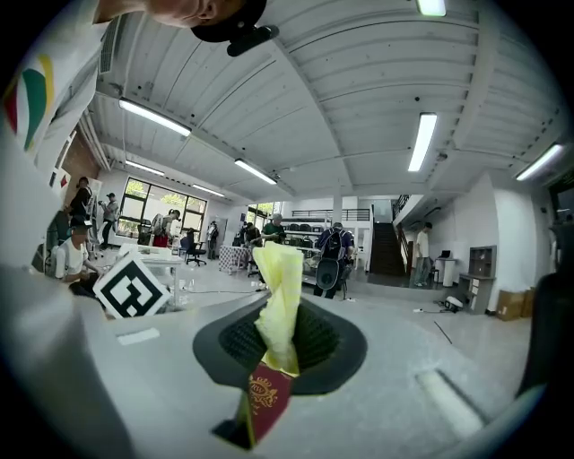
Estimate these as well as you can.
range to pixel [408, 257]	3.723 metres
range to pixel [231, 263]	3.415 metres
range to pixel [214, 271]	3.439 metres
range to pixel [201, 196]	4.802 metres
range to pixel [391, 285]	2.736 metres
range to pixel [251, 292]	2.460 metres
